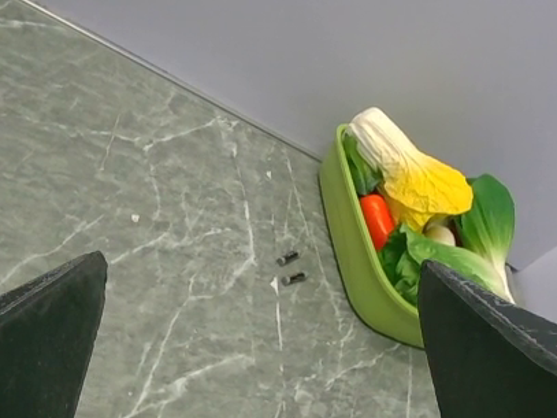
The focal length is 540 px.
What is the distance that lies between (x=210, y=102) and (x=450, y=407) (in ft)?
2.351

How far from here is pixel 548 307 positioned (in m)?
1.050

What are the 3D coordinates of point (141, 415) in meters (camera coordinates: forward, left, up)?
(0.430, 0.110, -0.166)

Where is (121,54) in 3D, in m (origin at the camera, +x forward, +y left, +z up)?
(0.734, 0.216, 0.212)

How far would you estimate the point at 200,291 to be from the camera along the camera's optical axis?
551 millimetres

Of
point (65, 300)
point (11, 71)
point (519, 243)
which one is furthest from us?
point (519, 243)

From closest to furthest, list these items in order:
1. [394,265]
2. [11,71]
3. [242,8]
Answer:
[11,71]
[394,265]
[242,8]

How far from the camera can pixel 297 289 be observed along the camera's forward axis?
2.113ft

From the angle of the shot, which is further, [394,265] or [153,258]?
[394,265]

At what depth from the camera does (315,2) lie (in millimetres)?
716

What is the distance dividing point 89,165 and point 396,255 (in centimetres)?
37.7

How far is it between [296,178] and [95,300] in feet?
2.193

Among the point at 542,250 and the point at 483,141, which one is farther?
the point at 542,250

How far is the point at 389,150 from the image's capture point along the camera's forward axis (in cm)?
73.9

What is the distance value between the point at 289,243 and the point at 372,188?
5.79 inches

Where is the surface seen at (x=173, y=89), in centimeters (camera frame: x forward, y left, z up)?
(75.4, 14.8, 16.8)

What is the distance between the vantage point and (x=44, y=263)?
1.523ft

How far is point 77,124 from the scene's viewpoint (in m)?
0.597

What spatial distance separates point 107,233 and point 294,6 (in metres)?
0.402

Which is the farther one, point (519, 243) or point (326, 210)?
point (519, 243)

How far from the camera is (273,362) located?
548 millimetres

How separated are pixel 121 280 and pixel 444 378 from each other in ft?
1.379

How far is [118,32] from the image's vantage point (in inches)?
29.08
